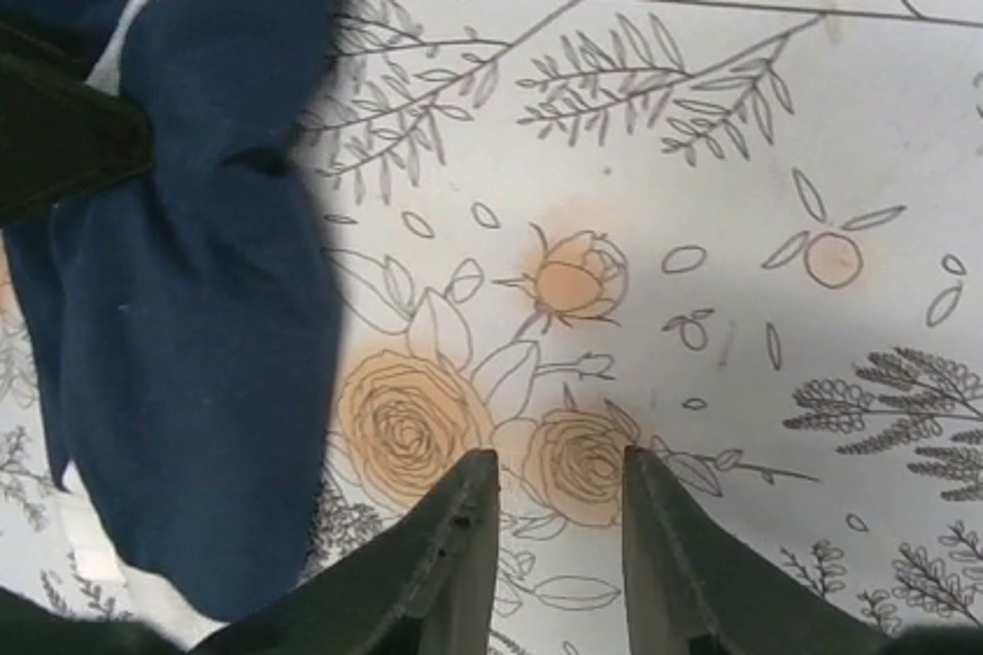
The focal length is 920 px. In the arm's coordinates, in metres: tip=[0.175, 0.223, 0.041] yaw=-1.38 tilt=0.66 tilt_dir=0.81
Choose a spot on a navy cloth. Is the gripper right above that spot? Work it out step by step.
Navy cloth: pixel (175, 290)
Where the gripper would land: (626, 402)
Error right in the image ≈ -0.091 m
Error up in the image ≈ 0.016 m
Image right, in the arm's axes = (cos(yaw), sin(yaw)) = (cos(-1.38), sin(-1.38)) = (0.190, -0.982)
Image up, in the arm's axes = (-sin(yaw), cos(yaw)) = (0.982, 0.190)
Move = error right × image right + error up × image up = -0.091 × (0.190, -0.982) + 0.016 × (0.982, 0.190) = (-0.002, 0.092) m
Target = tip + move = (0.175, 0.223) + (-0.002, 0.092) = (0.173, 0.315) m
Length of the move = √((-0.002)² + 0.092²) = 0.092 m
Lined up (within 0.02 m)? 0.092 ≥ 0.02, so no
